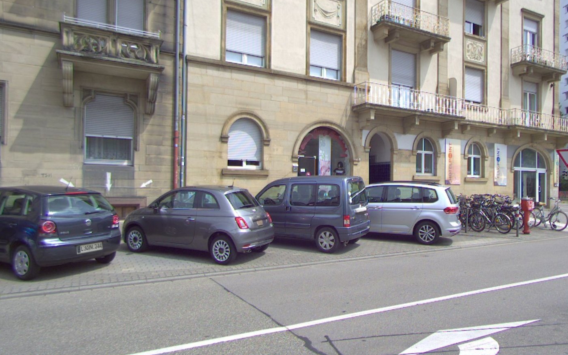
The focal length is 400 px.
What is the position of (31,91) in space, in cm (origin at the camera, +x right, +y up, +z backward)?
(-721, 236, -1212)

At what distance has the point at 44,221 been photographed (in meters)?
6.87

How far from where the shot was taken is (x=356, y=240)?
35.4 feet

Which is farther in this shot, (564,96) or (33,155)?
(564,96)

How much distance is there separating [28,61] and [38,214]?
7.29 m

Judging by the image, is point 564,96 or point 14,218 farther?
point 564,96

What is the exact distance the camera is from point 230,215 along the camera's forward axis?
26.8 feet

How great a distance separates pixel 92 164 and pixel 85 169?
0.25 meters

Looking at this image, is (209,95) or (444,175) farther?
(444,175)

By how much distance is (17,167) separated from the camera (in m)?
12.0

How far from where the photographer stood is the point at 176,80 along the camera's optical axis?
13.9 m

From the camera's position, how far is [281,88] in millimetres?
15665

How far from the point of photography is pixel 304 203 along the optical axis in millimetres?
9742

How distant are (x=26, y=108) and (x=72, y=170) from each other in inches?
79.4

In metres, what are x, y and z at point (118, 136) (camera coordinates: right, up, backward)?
(-5.45, 1.30, -13.81)

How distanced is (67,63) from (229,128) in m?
5.32

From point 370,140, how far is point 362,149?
2.41 metres

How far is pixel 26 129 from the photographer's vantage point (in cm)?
1205

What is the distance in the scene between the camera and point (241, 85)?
14928mm

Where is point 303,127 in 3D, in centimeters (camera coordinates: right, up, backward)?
(80, 190, -1604)

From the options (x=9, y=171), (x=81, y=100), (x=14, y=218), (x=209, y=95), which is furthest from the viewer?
(x=209, y=95)

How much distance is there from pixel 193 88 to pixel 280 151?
152 inches

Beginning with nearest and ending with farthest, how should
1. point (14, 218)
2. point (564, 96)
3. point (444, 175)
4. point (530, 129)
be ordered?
point (14, 218) < point (444, 175) < point (530, 129) < point (564, 96)
